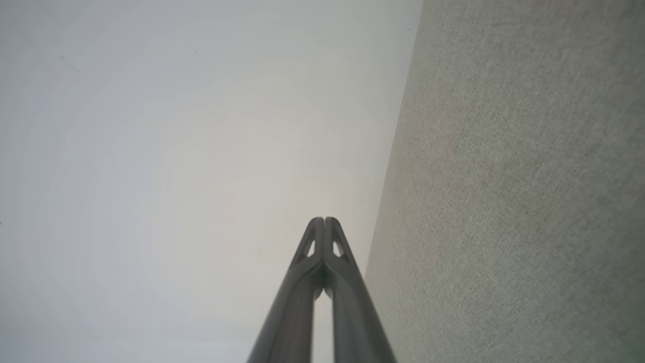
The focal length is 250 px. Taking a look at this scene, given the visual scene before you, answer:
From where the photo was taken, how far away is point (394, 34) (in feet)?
1.57

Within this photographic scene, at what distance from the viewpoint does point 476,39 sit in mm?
183

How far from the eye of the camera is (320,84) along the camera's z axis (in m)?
0.53

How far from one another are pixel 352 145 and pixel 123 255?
0.66m

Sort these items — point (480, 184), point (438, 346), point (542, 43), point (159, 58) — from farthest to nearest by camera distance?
point (159, 58) > point (438, 346) > point (480, 184) > point (542, 43)

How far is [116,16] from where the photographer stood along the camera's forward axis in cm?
42.4

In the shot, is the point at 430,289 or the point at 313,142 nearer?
the point at 430,289

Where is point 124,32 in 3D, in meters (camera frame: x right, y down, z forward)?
(-0.361, -0.273, 0.438)

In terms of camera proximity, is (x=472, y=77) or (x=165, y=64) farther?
(x=165, y=64)

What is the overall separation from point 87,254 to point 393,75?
34.49 inches

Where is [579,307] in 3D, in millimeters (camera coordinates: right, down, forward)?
(122, 60, 110)

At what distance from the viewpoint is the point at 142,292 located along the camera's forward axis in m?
0.70

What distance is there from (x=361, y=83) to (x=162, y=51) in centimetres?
39.4

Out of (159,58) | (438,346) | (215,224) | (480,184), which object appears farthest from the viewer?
(215,224)

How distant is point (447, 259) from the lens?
0.21 m

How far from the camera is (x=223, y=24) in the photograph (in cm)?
45.8

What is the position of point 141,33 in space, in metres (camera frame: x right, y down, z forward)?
(-0.330, -0.272, 0.442)

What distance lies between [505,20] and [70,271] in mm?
1003

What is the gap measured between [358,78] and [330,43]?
0.09 metres

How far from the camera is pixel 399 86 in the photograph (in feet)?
1.73

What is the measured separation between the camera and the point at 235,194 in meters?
0.59

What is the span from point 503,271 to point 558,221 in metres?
0.05

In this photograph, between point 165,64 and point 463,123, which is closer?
point 463,123
